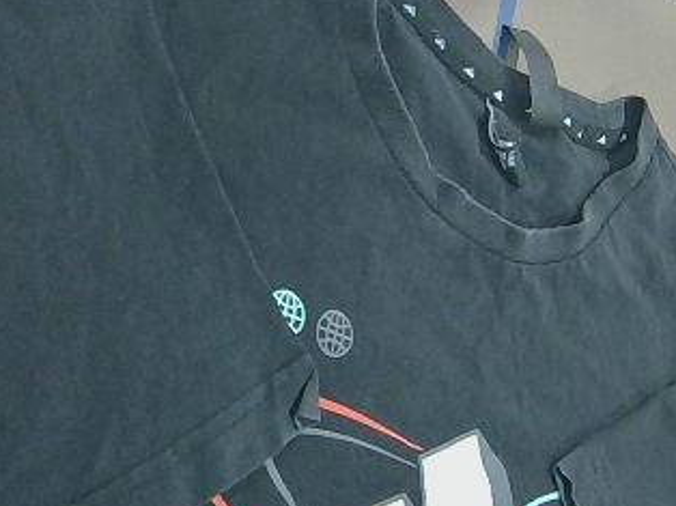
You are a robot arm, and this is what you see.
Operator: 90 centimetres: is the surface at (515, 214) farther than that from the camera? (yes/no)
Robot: No
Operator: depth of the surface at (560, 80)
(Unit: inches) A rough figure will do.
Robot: It's 20 inches away.
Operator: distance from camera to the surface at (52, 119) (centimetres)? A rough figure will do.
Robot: 31 centimetres, roughly.
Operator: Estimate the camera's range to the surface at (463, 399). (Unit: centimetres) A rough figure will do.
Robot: 41 centimetres.
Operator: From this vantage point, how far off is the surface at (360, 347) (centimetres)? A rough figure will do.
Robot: About 38 centimetres from the camera.
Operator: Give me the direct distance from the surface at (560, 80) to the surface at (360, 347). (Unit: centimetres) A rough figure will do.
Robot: It's about 20 centimetres.
